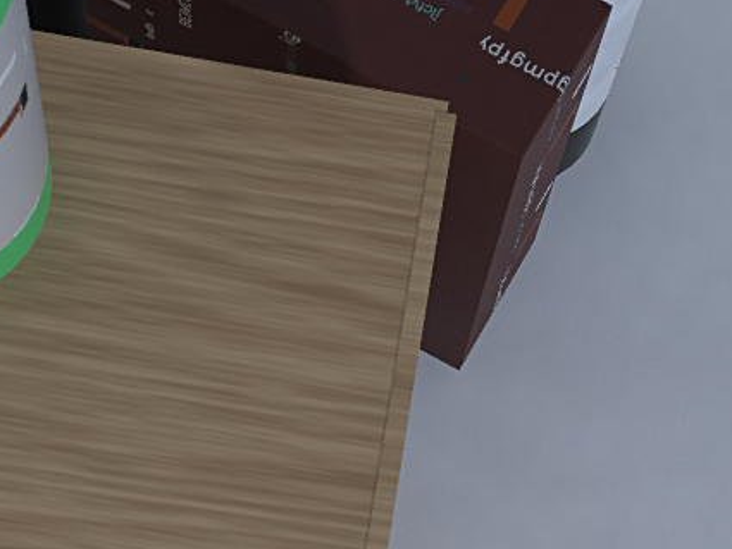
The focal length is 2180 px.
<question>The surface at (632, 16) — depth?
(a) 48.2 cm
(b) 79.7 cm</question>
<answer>b</answer>
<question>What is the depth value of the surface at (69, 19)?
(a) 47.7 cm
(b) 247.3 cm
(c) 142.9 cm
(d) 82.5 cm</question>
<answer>d</answer>
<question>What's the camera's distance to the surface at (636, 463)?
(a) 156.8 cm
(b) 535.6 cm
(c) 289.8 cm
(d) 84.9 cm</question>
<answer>d</answer>
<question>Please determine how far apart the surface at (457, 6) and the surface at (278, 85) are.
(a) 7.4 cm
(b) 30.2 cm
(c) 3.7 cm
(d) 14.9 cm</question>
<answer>d</answer>
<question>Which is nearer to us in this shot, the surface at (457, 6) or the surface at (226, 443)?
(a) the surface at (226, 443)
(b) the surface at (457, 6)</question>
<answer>a</answer>
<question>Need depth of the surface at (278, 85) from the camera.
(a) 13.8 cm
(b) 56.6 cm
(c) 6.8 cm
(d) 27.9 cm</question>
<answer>b</answer>
